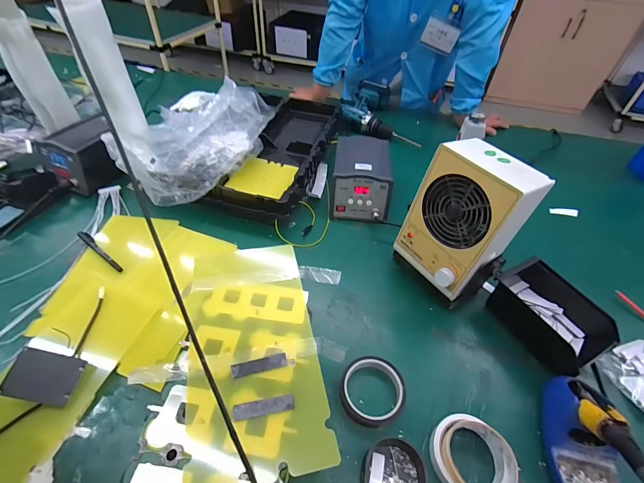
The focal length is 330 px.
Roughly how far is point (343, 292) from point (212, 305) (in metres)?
0.255

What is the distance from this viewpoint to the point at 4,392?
0.408 meters

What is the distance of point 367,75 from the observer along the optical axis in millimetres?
1120

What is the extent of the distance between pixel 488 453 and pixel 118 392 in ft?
1.661

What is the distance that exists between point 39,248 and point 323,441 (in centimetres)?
66.3

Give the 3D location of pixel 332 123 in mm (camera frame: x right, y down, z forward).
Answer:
(28, -311, 858)

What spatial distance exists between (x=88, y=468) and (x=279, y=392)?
27.4cm

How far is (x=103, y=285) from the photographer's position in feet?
1.778

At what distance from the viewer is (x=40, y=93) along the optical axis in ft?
2.272

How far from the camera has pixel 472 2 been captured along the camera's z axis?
2.642 feet

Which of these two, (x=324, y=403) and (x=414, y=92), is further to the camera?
(x=414, y=92)

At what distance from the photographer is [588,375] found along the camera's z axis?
50.5 centimetres

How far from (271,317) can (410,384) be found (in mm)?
243

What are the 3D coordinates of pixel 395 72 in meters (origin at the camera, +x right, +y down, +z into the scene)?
(0.235, -0.541, 1.040)

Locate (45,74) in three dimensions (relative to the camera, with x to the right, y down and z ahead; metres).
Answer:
(-0.580, -0.351, 0.682)

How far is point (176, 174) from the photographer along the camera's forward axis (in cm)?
67.7

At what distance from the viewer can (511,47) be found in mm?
2255

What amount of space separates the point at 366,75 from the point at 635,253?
2.930 feet

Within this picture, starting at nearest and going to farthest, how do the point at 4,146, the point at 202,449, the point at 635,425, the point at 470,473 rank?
the point at 202,449 < the point at 470,473 < the point at 635,425 < the point at 4,146

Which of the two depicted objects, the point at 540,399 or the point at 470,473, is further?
the point at 540,399

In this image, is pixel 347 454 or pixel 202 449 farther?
pixel 347 454

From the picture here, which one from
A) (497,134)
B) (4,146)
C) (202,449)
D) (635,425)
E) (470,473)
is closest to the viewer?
(202,449)

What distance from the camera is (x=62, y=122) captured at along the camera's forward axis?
75.0cm
